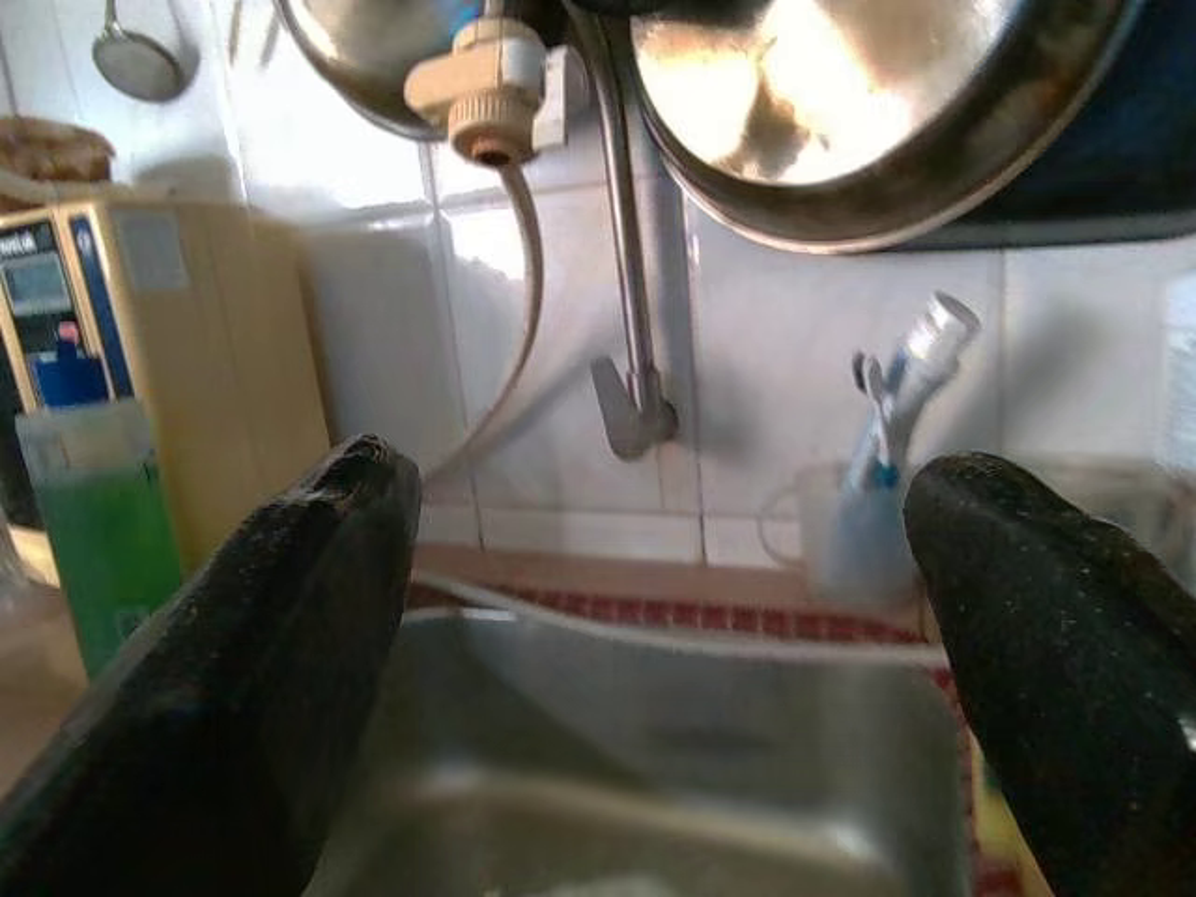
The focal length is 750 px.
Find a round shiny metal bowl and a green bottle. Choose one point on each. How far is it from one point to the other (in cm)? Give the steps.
Round shiny metal bowl: pixel (828, 126), depth ≈ 37.7 cm
Green bottle: pixel (88, 453), depth ≈ 39.2 cm
Offset in the image plane ≈ 41.8 cm
Depth offset = 39.2 − 37.7 = 1.5 cm
Straight-line distance = √(offset in the image plane² + depth offset²) = √(41.8² + 1.5²) = 41.8 cm
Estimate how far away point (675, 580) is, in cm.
51.5
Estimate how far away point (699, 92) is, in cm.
41.1
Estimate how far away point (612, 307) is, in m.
0.518
